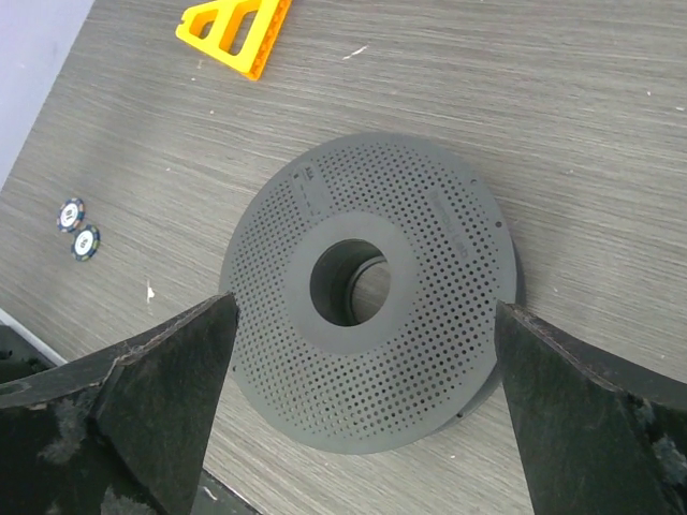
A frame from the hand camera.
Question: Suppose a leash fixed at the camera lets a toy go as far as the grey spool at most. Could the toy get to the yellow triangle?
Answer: no

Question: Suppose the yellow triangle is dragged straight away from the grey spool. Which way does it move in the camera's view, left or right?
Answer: left

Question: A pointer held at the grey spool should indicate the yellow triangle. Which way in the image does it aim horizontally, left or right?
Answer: left

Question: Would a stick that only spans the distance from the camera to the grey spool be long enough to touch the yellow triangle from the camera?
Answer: no

